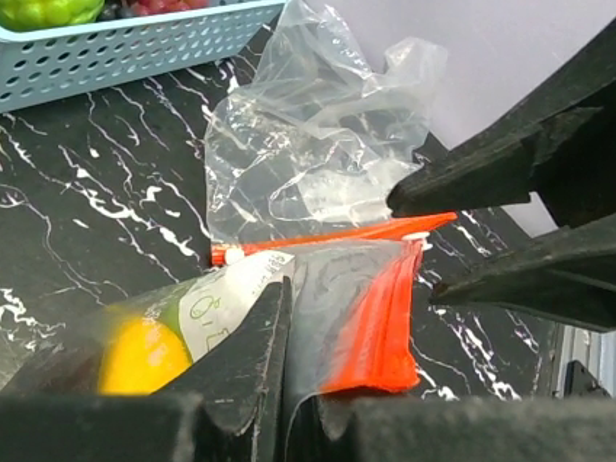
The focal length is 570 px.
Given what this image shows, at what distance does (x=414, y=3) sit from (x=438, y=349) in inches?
16.99

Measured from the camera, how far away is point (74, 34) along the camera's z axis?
323 millimetres

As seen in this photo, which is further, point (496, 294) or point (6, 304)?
point (6, 304)

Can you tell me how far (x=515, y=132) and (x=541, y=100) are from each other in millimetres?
14

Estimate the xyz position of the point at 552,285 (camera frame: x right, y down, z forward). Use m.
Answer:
(0.083, 0.019, 0.195)

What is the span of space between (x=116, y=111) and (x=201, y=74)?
0.347 ft

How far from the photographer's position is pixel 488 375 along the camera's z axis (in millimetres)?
547

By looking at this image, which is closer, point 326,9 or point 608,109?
point 608,109

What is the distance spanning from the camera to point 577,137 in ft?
0.664

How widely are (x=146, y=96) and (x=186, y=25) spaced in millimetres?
68

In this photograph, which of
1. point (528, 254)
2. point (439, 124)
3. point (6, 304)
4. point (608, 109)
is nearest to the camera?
point (528, 254)

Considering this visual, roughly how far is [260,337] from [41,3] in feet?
0.928

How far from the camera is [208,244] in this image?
1.354 ft

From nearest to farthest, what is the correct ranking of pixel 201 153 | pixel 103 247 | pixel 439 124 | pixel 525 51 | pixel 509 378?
pixel 103 247
pixel 201 153
pixel 509 378
pixel 525 51
pixel 439 124

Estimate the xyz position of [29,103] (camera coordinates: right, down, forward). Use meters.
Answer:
(-0.183, -0.083, 0.368)

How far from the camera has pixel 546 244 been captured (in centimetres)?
17.4

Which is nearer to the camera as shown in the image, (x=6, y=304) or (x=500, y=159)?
(x=500, y=159)

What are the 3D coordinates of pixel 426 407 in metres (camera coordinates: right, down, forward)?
(0.007, 0.010, 0.034)

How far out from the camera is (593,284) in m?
0.188

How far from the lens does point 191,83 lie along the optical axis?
48.9 cm

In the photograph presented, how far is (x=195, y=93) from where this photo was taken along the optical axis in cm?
48.6

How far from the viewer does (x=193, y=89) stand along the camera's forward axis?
48.8 cm
